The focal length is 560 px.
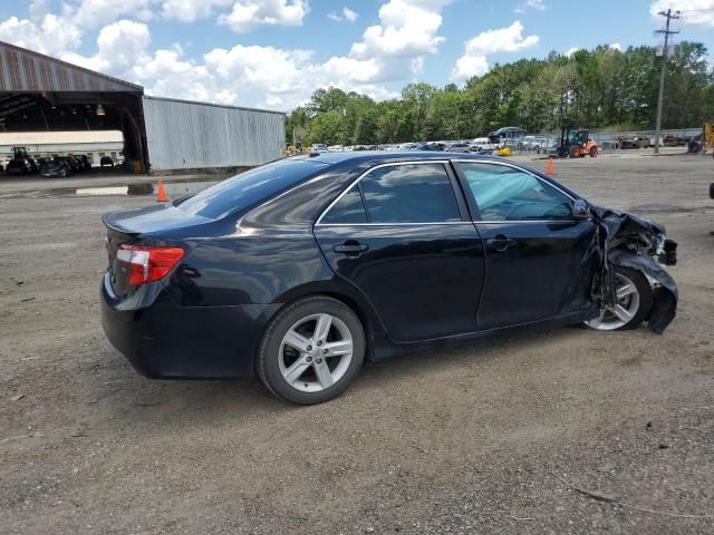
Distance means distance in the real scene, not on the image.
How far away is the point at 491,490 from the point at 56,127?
194ft

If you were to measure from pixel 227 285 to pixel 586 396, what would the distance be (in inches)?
95.6

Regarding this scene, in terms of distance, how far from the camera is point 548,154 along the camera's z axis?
159ft

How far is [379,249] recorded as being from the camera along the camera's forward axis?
3.62 meters

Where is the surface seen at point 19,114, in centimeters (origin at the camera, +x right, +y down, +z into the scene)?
(-2861, -1300, 4762)

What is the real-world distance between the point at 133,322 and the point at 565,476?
248cm

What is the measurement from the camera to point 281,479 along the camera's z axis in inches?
113

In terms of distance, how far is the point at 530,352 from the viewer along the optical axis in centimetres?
443

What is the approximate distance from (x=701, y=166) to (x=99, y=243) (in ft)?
95.9

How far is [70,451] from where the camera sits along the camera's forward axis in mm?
3152

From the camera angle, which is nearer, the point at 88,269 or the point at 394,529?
the point at 394,529

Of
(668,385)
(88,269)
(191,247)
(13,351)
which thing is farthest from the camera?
(88,269)

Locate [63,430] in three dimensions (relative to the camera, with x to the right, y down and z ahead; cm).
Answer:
(-177, 99, 339)

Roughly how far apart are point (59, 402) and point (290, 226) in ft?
6.44

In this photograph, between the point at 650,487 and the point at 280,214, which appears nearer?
the point at 650,487

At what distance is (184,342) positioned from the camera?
10.6 ft

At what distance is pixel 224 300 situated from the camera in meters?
3.24

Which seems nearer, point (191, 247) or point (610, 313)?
point (191, 247)

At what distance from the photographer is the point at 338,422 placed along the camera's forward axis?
11.2 feet

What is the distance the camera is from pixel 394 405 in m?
3.64

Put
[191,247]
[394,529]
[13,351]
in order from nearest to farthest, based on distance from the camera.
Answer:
[394,529] → [191,247] → [13,351]

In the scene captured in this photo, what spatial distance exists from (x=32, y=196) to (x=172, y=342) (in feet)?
70.9

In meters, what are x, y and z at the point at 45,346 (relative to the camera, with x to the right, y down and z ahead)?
(-2.65, 0.67, 4.77)
